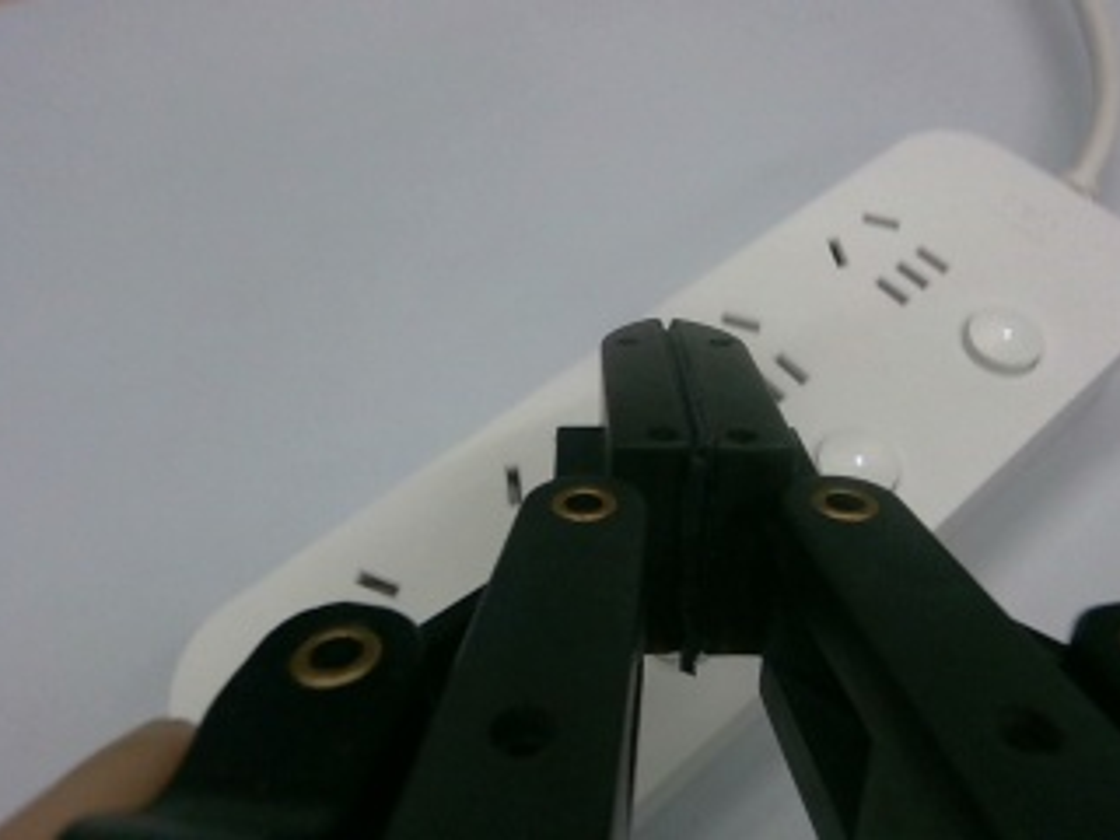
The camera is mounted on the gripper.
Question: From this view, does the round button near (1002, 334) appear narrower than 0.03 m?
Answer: yes

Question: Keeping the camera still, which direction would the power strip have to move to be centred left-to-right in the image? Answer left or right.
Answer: left

